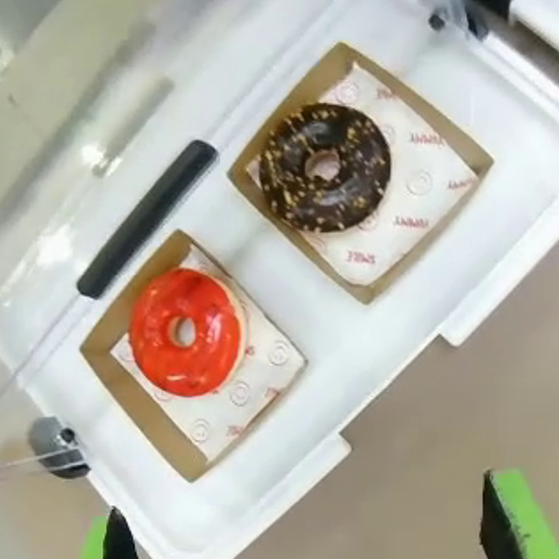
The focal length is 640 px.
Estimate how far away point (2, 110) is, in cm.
172.6
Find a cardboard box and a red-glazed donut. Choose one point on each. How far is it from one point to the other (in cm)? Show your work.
Cardboard box: at (341, 59), depth: about 43.4 cm
Red-glazed donut: at (183, 366), depth: about 46.3 cm
Difference in the image plane: about 24.8 cm
Depth difference = 46.3 - 43.4 = 2.9 cm
Straight-line distance = sqrt(difference in the image plane^2 + depth difference^2) = sqrt(24.8^2 + 2.9^2) = 25.0 cm
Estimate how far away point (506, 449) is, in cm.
41.8
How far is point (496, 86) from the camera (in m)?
0.403
